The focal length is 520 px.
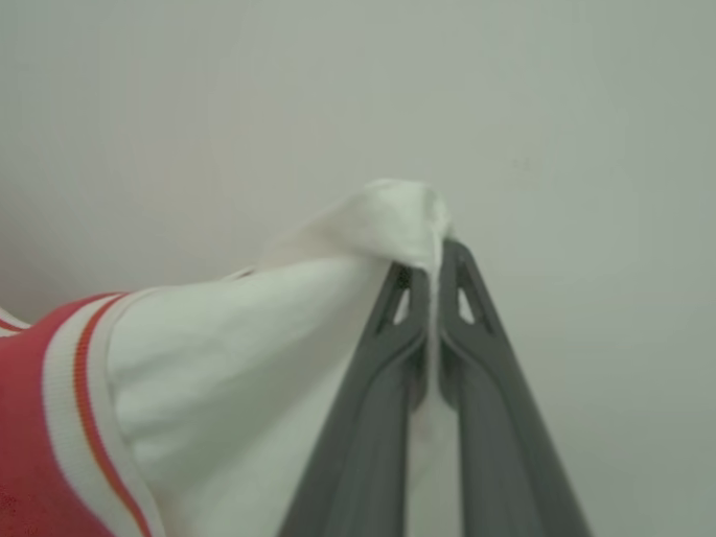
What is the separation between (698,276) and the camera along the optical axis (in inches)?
8.97

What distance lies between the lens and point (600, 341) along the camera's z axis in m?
0.245

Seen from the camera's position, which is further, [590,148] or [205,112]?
[205,112]

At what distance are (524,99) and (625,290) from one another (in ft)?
0.349

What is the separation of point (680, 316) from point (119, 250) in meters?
0.296

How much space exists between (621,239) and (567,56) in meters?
0.091

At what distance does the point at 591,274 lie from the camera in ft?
0.791

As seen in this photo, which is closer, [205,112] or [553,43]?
[553,43]

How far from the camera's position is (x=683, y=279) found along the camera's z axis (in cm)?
23.0

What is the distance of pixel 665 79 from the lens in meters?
0.211

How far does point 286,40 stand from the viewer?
25.0cm

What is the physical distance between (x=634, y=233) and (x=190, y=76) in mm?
235

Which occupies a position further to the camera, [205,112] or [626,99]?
[205,112]

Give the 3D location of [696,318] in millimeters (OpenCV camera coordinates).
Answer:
(165, 25, 232)

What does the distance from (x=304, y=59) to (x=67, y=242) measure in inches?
6.72

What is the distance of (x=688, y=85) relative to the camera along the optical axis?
0.209 metres

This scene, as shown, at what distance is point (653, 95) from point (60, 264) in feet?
1.072

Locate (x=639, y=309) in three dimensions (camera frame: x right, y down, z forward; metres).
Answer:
(0.138, 0.021, 0.238)

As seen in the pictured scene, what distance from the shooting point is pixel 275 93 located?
25.7 centimetres

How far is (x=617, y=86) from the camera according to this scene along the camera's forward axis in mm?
218

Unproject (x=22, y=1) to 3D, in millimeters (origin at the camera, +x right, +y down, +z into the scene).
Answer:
(-177, -142, 279)
